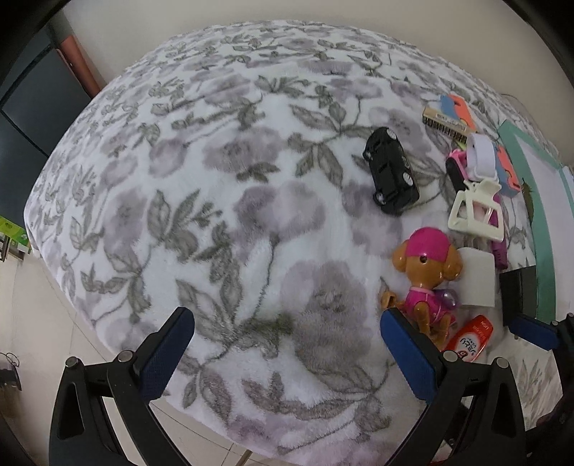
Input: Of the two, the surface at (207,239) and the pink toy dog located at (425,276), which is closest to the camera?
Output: the pink toy dog located at (425,276)
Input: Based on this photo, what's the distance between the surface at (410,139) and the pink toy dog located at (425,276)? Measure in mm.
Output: around 147 mm
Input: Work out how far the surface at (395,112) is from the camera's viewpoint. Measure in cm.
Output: around 19.3 cm
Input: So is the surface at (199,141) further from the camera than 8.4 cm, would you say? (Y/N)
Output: Y
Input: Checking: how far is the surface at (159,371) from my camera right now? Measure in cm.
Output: around 6.8 cm
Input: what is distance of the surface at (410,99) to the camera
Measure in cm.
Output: around 20.1 cm
